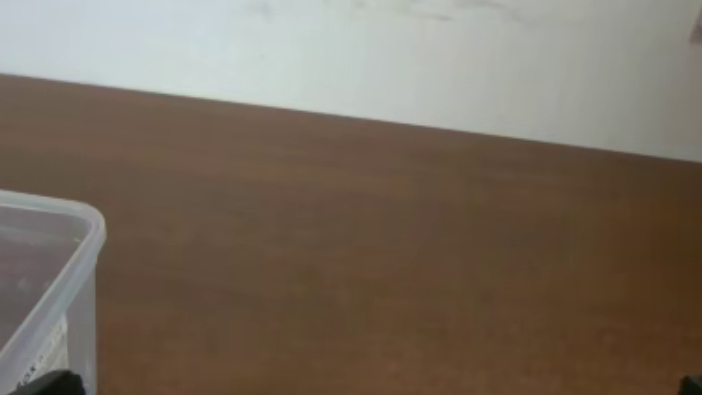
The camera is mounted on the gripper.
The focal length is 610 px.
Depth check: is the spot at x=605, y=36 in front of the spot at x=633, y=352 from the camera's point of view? no
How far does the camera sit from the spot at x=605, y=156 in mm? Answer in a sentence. The distance between the camera and the spot at x=605, y=156 comes out to 625 millimeters.
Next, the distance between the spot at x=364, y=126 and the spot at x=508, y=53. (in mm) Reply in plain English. Straight-line distance, the spot at x=364, y=126 to the spot at x=508, y=53: 160 millimeters.
